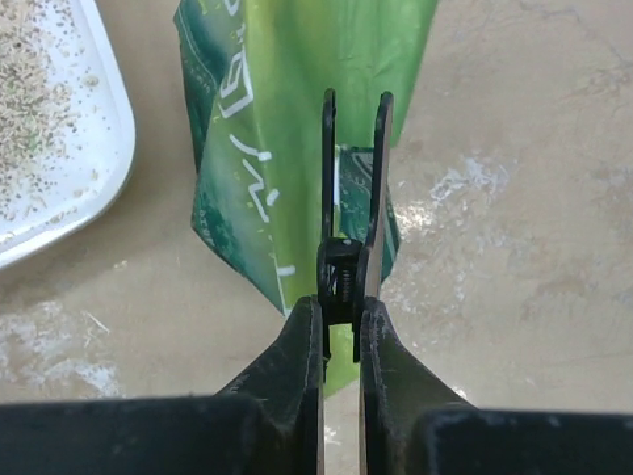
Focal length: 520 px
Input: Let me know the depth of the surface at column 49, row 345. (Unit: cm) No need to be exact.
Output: 38cm
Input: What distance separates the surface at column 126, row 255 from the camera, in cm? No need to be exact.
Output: 39cm
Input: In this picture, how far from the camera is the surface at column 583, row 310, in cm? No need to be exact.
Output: 41cm
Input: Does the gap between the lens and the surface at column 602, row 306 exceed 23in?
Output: no
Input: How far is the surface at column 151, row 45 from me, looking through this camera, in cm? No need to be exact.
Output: 40cm
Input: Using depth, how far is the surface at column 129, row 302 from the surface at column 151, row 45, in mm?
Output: 195mm
